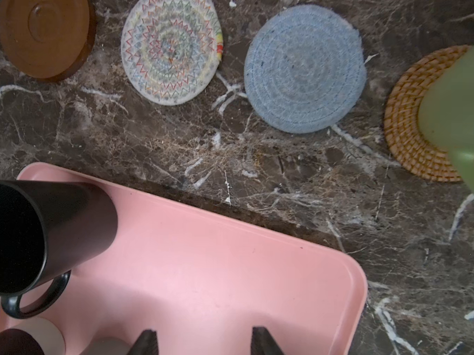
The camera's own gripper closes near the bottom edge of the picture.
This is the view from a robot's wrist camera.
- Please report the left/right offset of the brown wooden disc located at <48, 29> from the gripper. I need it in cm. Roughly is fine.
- 17cm to the left
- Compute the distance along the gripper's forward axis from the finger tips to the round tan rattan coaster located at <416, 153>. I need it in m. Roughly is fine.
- 0.15m
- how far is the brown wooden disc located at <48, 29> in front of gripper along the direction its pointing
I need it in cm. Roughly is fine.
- 24cm
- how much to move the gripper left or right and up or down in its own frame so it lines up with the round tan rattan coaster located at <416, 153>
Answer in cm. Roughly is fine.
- 19cm to the right, 4cm up
